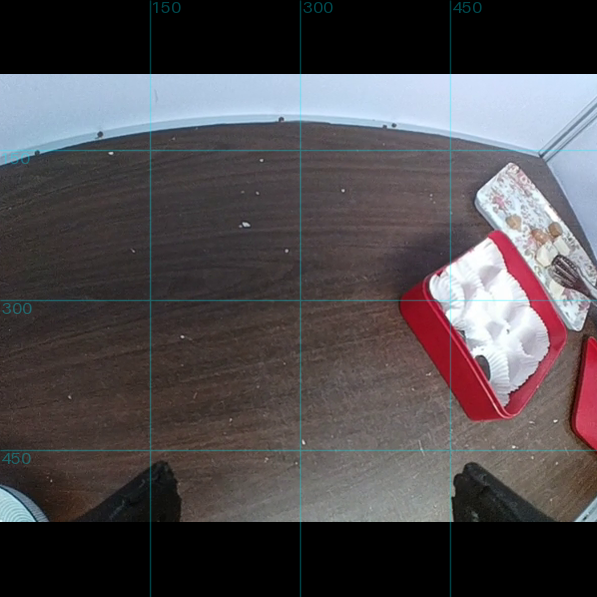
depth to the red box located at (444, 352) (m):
0.33
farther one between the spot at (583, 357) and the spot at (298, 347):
spot at (583, 357)
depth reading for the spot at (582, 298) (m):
0.47
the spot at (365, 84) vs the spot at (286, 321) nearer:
spot at (286, 321)
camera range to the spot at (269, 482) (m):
0.28
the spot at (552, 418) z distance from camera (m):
0.37
